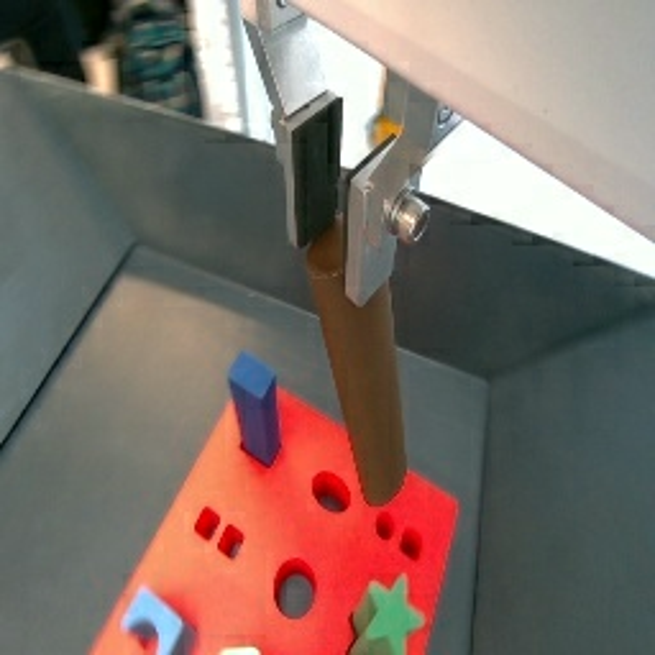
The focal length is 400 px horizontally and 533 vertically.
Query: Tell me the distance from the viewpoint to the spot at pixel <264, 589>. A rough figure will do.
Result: 33 cm
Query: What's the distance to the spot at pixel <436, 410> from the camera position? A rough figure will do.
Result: 46 cm
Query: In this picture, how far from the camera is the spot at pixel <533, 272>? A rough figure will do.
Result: 40 cm
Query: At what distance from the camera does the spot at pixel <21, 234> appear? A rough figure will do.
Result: 46 cm
